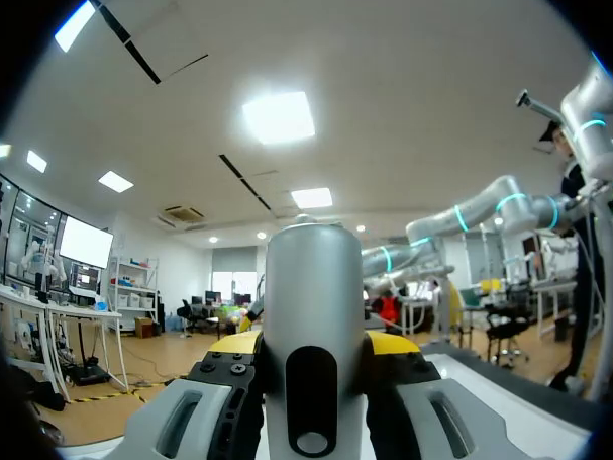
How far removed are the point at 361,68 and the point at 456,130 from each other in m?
1.400

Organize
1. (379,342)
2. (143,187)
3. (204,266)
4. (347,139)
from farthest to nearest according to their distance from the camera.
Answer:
(204,266) → (143,187) → (347,139) → (379,342)

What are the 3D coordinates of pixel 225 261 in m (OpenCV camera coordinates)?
(-2.282, 0.859, 5.691)

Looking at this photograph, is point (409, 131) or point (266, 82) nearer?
point (266, 82)

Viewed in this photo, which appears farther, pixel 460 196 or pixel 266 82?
pixel 460 196

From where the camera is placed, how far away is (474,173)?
2.557 metres

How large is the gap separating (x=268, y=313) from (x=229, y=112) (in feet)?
7.261

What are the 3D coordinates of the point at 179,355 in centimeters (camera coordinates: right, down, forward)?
(-200.7, 188.8, 245.6)

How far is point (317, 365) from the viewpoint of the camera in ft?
0.239

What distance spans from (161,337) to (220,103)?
430.1 cm

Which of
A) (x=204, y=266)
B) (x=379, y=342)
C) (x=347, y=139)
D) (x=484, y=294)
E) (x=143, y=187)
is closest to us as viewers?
(x=379, y=342)

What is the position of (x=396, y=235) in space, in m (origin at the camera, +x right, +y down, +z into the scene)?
(2.298, 0.114, 5.155)

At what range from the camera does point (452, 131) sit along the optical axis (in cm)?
188.4

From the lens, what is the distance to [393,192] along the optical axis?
337.7 centimetres

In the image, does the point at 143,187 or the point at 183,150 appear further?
the point at 143,187

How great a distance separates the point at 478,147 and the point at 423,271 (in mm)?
1944

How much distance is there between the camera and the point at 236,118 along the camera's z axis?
6.185 feet

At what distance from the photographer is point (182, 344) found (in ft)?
10.195

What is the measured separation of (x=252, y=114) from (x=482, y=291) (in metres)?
5.184

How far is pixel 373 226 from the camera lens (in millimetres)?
4673

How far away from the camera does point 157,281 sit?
12.610ft

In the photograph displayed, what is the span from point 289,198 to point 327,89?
2179 millimetres

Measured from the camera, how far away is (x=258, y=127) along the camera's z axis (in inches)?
75.63
